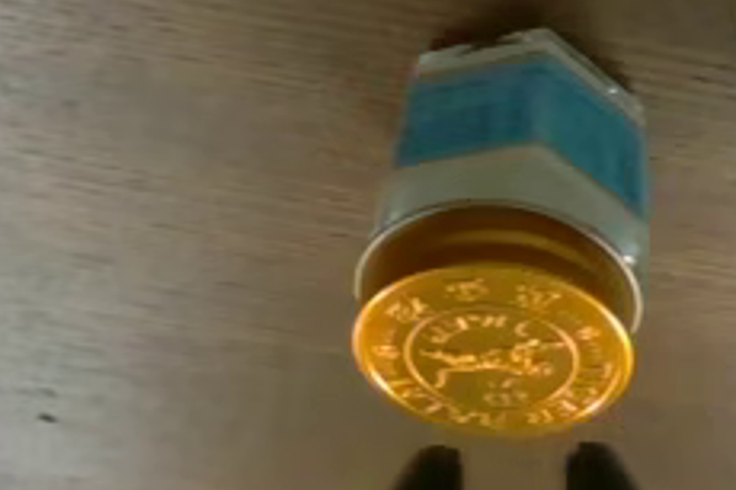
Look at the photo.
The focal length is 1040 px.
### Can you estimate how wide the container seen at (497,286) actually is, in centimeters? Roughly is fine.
4 cm

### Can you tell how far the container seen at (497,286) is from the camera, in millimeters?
133 mm

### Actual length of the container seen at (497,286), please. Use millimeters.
60 mm

